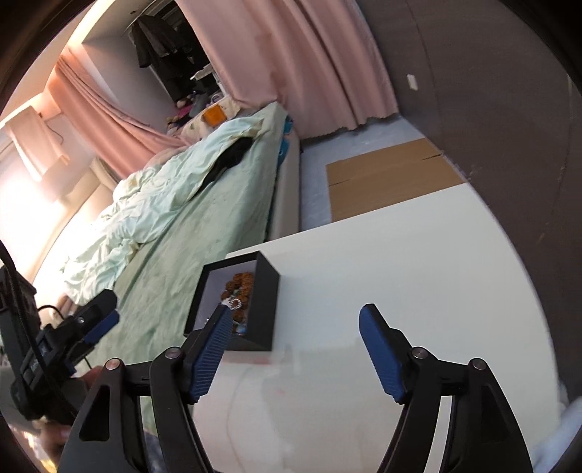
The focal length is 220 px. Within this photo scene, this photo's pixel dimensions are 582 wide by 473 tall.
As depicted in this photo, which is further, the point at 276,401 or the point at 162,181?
the point at 162,181

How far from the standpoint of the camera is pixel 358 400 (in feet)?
0.578

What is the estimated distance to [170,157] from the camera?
134.9 centimetres

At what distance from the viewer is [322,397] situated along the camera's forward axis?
19.3 cm

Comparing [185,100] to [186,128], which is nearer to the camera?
[186,128]

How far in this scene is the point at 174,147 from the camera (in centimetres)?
156.1

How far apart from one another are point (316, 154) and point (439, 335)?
150.0 cm

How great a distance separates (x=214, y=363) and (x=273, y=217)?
66.5 cm

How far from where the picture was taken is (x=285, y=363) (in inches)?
9.28

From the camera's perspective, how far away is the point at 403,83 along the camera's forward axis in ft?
3.186

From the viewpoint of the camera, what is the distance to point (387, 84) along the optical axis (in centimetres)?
112.0

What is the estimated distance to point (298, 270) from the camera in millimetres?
315

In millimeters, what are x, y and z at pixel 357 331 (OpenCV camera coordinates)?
(68, 87, 224)

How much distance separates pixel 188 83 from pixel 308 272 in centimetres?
230.9

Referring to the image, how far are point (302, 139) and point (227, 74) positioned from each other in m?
0.748

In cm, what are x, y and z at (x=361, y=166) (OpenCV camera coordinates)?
(37.9, -47.6, 116.0)

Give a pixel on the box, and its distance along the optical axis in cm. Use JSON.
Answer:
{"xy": [264, 302], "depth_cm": 26.6}
